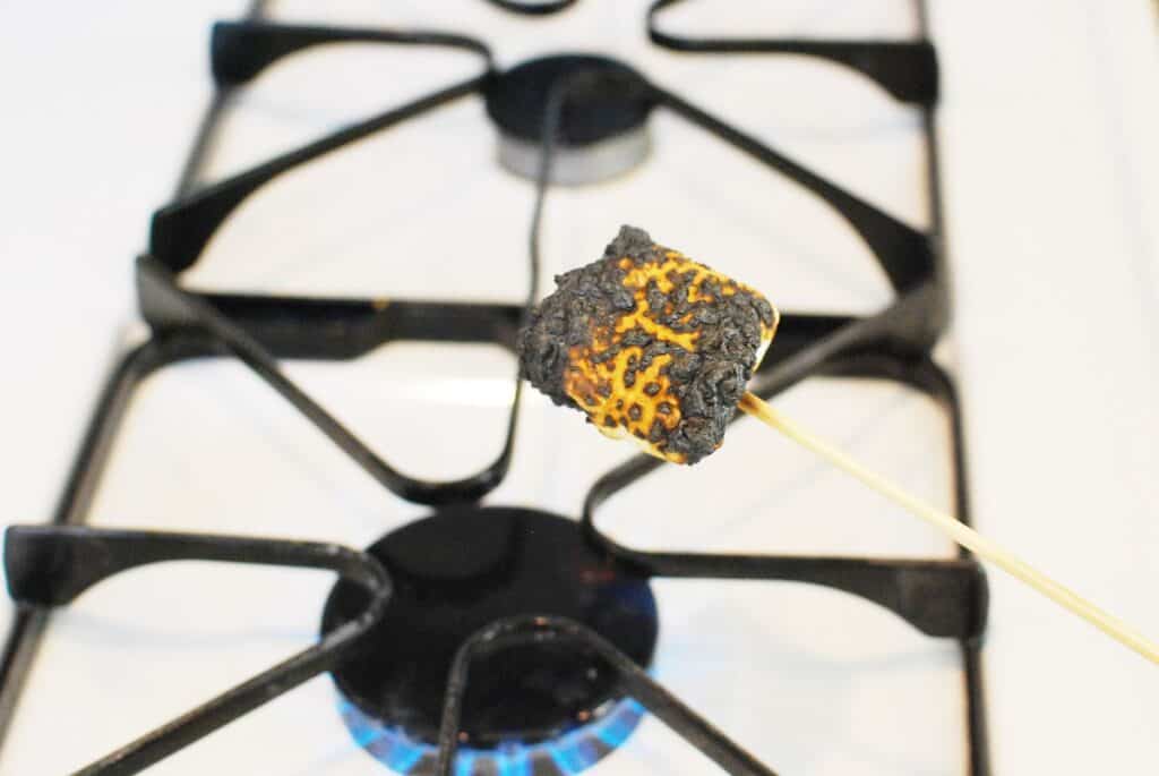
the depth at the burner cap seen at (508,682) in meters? About 0.563 meters from the camera.
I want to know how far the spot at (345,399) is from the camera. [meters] Depth: 0.659 meters.
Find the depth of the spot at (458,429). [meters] Roughly 0.649 meters from the viewpoint.
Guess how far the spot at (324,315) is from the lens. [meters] Maybe 0.671 meters.
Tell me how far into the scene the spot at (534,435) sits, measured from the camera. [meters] Somewhere near 0.647 meters.
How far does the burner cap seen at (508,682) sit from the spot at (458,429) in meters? My estimate is 0.110 meters.
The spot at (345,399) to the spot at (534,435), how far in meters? Estimated: 0.061 meters.
